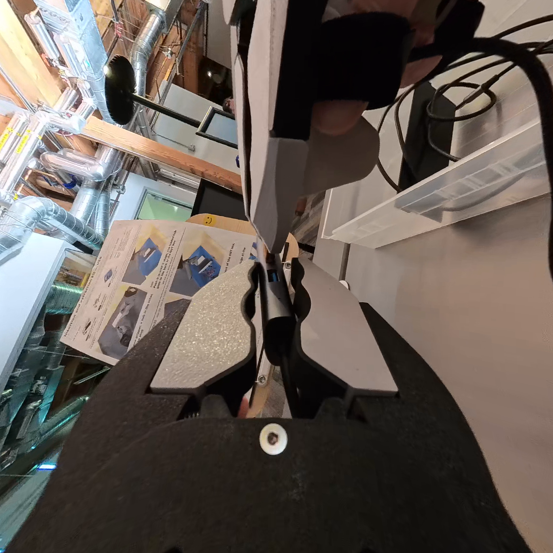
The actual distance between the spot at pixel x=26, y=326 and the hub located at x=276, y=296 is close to 308.0 centimetres.
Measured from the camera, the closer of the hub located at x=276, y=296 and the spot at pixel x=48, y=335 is the hub located at x=276, y=296.
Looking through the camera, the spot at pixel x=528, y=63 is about 9.6 centimetres away.
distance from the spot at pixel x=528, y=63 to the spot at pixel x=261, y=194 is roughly 12.3 centimetres
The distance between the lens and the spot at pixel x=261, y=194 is 9.8 centimetres.
